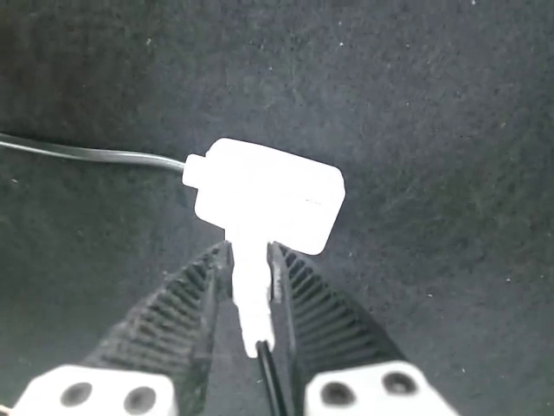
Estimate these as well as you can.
How far off is the surface at (95, 48) from whoever took this picture?
(a) 222 mm
(b) 621 mm
(c) 371 mm
(d) 133 mm
(d) 133 mm
The surface at (265, 164) from the surface at (34, 94), distance?
(a) 255 mm
(b) 147 mm
(c) 85 mm
(d) 49 mm
(c) 85 mm
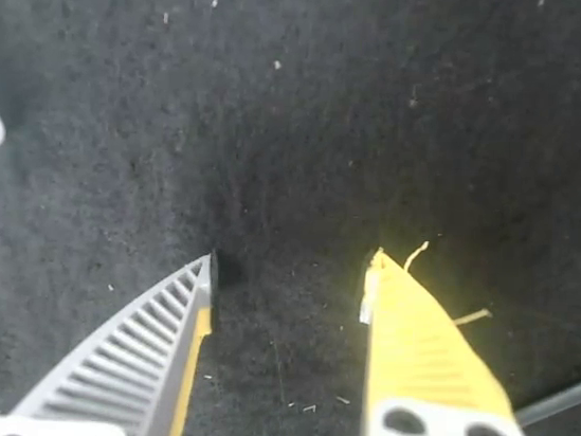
How far off is the surface at (380, 53) from whoever took this picture?
(a) 25 mm
(b) 101 mm
(c) 63 mm
(d) 39 mm
(b) 101 mm
The surface at (20, 127) from the surface at (66, 77), distance?
(a) 15 mm
(b) 28 mm
(a) 15 mm
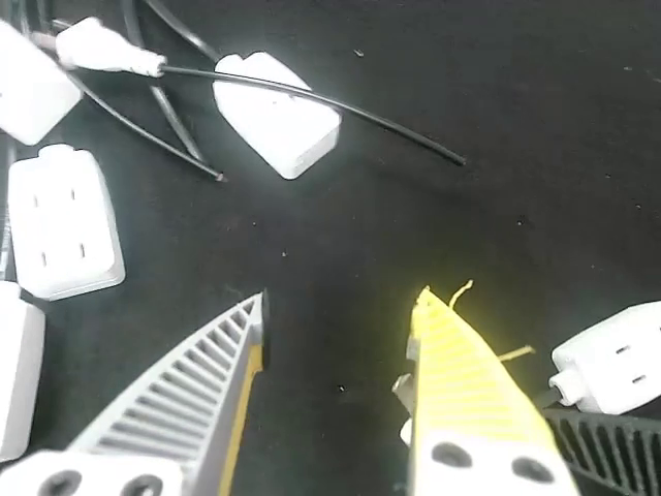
How far off is the surface at (39, 41) from whoever took this picture?
(a) 185 mm
(b) 329 mm
(a) 185 mm
The surface at (490, 437) from the surface at (452, 284), distance?
(a) 540 mm
(b) 252 mm
(c) 118 mm
(c) 118 mm
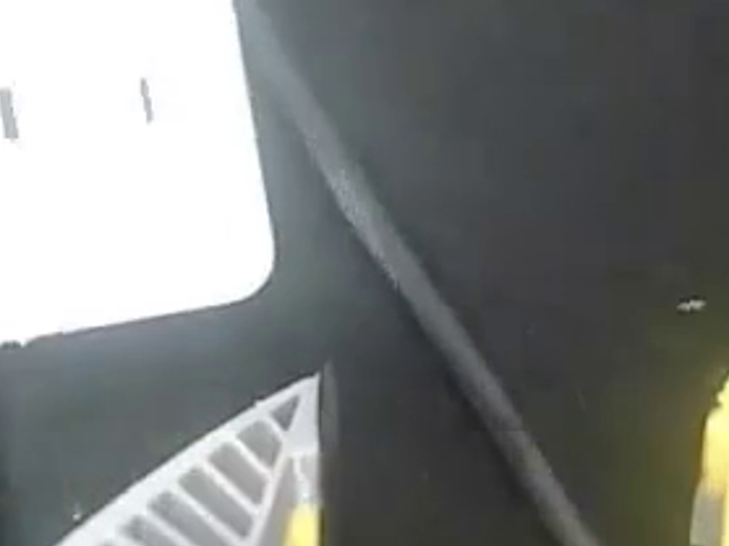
How far off is the surface at (19, 267) from whoever took this picture?
(a) 120 mm
(b) 70 mm
(c) 349 mm
(d) 204 mm
(a) 120 mm
The surface at (218, 304) from the surface at (19, 267), distance? Use mm. A rough figure will do.
20 mm
